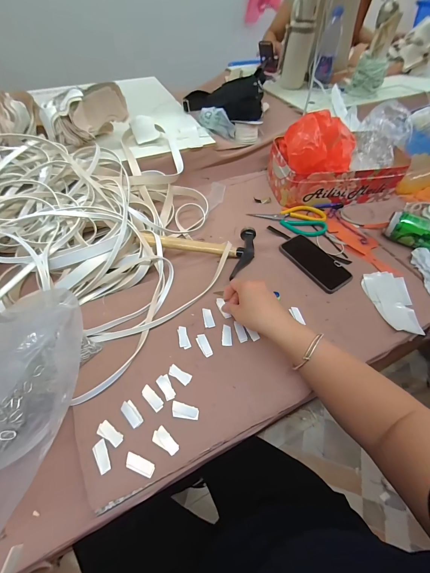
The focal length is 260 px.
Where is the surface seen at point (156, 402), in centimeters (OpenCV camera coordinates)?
(-8.5, 16.7, 37.5)

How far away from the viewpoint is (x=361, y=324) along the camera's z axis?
1.612 ft

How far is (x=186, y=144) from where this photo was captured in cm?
68.0

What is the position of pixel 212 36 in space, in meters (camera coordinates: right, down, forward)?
(-0.016, -1.643, 1.712)

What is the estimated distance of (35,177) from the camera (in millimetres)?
543

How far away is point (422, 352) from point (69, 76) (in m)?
2.14

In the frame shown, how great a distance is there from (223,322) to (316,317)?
17.6cm

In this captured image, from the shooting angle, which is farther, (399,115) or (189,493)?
(189,493)

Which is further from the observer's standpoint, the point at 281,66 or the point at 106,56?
the point at 106,56

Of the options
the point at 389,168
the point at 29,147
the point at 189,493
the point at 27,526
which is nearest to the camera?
the point at 27,526

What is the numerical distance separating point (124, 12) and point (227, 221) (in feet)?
4.91

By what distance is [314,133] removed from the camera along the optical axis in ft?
1.88

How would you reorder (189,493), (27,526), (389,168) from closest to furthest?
1. (27,526)
2. (389,168)
3. (189,493)

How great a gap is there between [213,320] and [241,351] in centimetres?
7.1

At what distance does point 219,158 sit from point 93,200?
0.36 metres

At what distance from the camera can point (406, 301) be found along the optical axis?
1.677ft

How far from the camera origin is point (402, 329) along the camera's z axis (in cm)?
46.8

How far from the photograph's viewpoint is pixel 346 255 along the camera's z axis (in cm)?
59.0

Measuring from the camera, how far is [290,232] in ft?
2.04

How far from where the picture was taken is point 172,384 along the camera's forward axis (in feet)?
1.28

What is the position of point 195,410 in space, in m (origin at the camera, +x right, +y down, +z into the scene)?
(-0.028, 0.176, 0.371)

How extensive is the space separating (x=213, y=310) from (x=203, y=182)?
0.44m

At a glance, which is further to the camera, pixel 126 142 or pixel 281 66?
pixel 281 66
